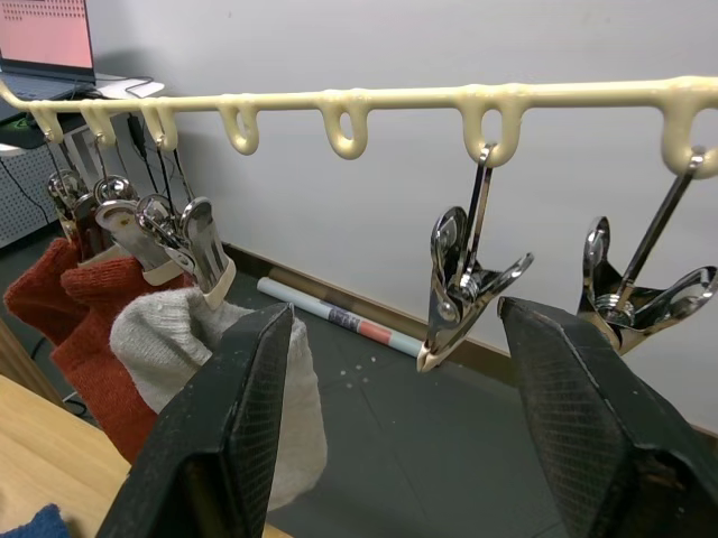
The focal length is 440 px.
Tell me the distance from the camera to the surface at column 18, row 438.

12.7 in

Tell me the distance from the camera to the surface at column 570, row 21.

25.2 in

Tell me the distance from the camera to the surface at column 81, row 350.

8.7 in

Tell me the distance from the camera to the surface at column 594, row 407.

2.6 in

